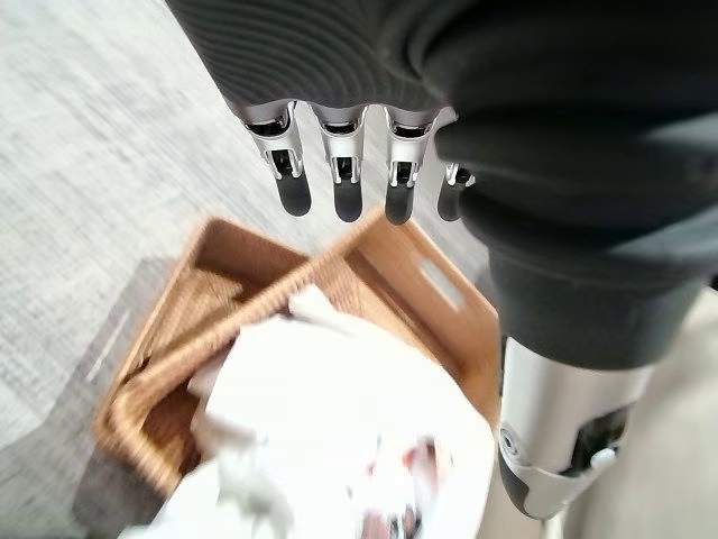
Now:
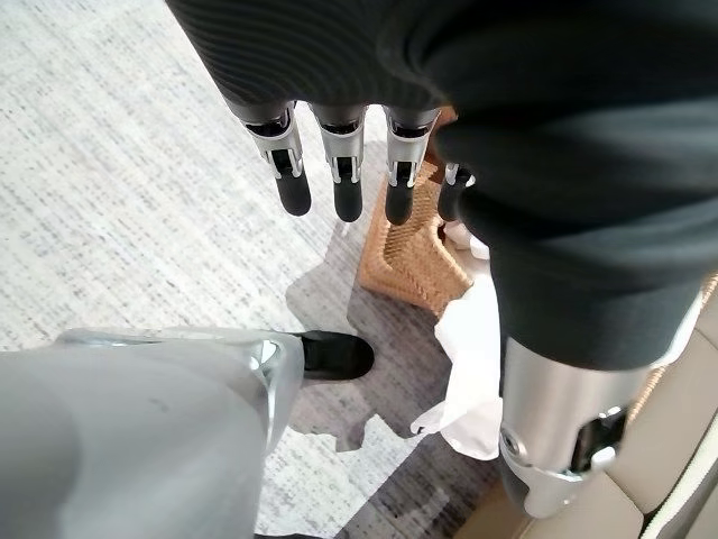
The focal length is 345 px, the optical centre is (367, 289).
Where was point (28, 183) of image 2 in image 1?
out of view
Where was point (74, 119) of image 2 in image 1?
out of view
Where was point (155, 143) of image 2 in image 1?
out of view
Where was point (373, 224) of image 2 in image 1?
[134, 361]
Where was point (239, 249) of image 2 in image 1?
out of view
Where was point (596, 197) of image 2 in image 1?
on the gripper
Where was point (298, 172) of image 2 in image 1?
on the gripper
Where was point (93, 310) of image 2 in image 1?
out of view
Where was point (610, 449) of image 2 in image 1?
on the gripper
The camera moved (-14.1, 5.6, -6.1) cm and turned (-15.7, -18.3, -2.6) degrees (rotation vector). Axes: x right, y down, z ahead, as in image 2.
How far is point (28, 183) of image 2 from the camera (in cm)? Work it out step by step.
Same point in image 1: out of view, so can't triangulate
Estimated depth ≈ 46.9 cm
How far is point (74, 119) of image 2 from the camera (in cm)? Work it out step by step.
Same point in image 1: out of view, so can't triangulate
Estimated depth ≈ 49.7 cm
